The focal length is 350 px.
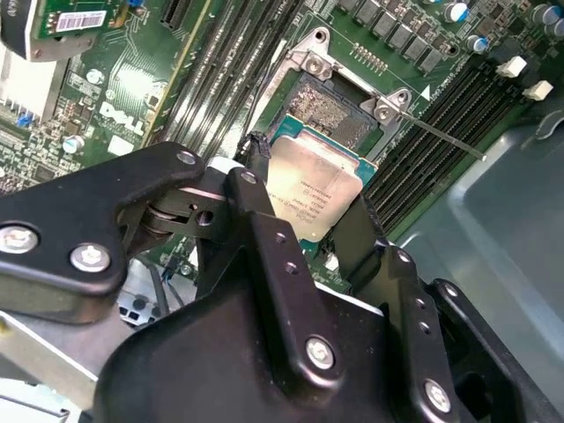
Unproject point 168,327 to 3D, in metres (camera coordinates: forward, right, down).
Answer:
(0.062, -0.020, 0.021)

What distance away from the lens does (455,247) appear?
7.71 inches

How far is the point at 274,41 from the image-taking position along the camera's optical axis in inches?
7.04

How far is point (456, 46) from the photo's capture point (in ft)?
0.59

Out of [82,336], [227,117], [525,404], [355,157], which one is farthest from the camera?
[227,117]

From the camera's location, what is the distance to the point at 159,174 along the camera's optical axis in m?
0.09

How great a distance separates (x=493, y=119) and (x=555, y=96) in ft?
0.10

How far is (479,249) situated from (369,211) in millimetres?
78

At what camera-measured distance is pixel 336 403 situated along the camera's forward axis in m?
0.06

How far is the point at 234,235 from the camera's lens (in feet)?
0.31

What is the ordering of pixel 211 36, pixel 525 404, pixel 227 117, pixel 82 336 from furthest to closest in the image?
pixel 227 117 > pixel 211 36 > pixel 525 404 > pixel 82 336

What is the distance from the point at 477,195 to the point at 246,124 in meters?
0.14

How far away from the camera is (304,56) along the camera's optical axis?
0.18m

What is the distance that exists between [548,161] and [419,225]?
0.08 m

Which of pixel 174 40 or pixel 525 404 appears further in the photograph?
pixel 174 40

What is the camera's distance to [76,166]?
0.723 ft

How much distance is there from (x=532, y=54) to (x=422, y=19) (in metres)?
0.06

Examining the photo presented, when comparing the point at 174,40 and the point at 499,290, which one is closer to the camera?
the point at 499,290

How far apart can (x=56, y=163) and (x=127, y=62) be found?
84 mm

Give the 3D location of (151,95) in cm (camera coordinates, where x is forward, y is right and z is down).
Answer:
(19.6, -7.3, -6.4)

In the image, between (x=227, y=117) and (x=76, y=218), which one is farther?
(x=227, y=117)

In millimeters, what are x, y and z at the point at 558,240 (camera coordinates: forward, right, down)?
(147, 118, 13)

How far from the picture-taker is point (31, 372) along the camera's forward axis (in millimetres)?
62
